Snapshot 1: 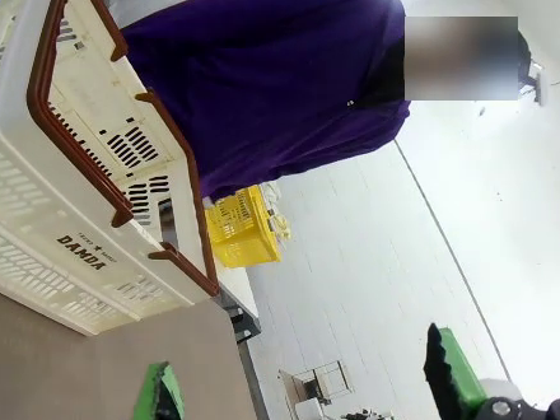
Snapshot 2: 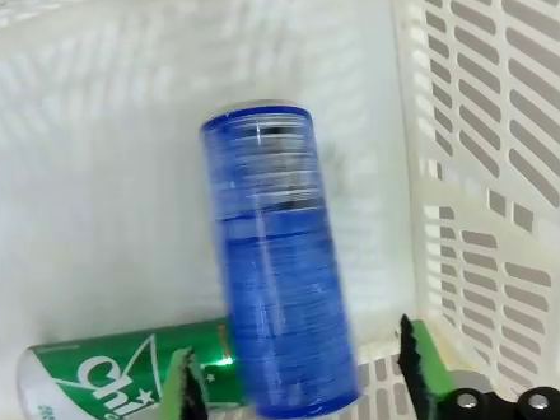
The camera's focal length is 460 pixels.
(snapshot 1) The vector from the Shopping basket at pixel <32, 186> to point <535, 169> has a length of 482 cm.
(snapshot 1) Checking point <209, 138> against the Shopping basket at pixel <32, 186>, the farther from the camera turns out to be point <209, 138>.
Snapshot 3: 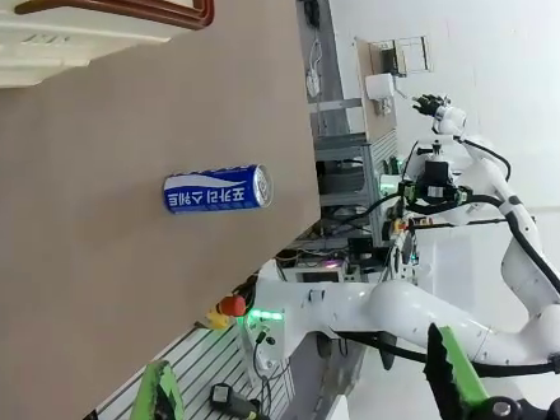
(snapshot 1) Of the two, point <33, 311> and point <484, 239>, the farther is point <484, 239>.
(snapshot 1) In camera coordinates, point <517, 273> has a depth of 394 cm.
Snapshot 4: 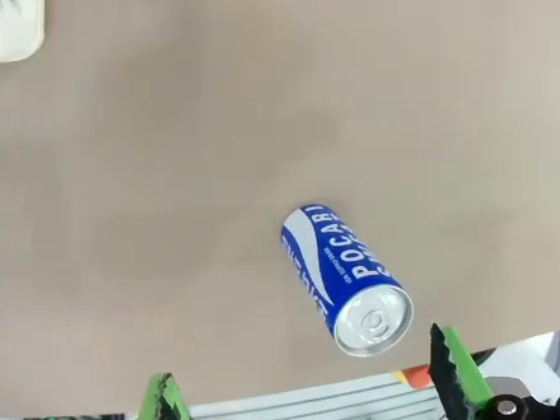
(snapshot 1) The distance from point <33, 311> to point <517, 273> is 430 cm.
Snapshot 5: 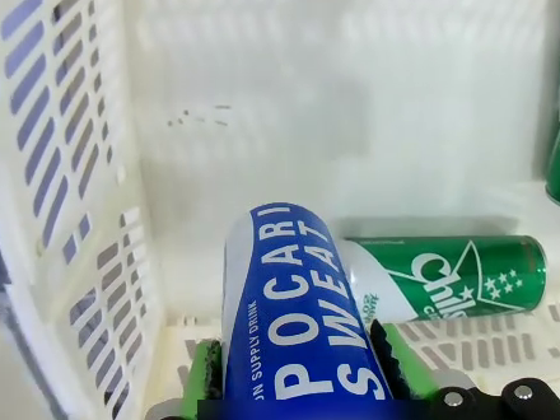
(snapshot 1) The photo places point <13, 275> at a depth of 42 cm.
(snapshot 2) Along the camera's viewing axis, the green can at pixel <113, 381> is 22 cm out.
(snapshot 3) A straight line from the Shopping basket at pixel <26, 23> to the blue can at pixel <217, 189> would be 36 cm long.
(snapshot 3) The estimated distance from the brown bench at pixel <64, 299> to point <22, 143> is 16 cm.
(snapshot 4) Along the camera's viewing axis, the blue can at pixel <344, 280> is 27 cm out.
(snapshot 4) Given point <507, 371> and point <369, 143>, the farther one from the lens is point <507, 371>.
